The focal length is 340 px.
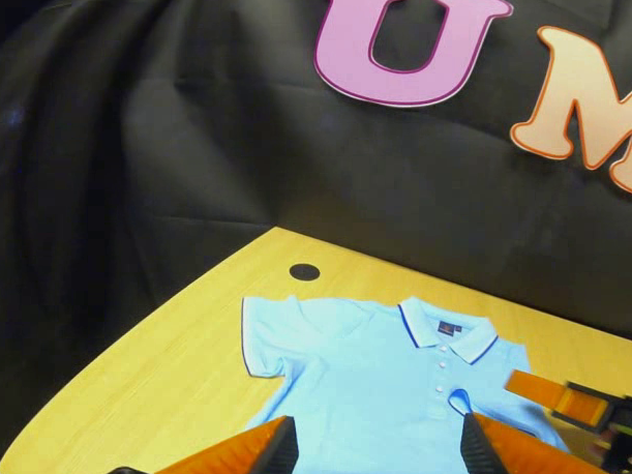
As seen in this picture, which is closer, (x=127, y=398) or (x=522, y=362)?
(x=127, y=398)

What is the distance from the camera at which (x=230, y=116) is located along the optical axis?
24.05 inches

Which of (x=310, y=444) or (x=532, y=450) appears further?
(x=310, y=444)

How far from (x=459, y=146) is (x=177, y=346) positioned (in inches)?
20.40

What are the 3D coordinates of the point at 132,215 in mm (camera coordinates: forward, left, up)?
(728, 453, 77)

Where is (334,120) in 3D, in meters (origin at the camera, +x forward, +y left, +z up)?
(0.548, -0.023, 0.231)

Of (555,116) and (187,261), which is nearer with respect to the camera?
(555,116)

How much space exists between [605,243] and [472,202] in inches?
10.44

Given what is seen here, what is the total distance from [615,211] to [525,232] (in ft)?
0.59

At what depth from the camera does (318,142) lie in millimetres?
575

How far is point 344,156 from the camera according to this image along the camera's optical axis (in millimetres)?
568

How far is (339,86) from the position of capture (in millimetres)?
516

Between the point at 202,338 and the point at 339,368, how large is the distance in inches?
6.85

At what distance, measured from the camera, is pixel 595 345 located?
402mm

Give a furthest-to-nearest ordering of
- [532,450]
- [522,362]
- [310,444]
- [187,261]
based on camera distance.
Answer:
[187,261] → [522,362] → [310,444] → [532,450]

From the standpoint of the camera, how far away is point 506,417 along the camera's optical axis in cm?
27.7

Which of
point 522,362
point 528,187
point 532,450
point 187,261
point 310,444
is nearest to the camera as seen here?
point 532,450

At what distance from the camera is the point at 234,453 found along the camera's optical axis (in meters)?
0.10

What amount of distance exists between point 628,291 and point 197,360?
0.73m

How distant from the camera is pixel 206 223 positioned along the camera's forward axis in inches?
27.29

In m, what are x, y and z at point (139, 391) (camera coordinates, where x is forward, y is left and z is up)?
(0.284, 0.202, -0.171)

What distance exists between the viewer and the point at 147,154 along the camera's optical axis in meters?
0.67

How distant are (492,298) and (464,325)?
5.60 inches
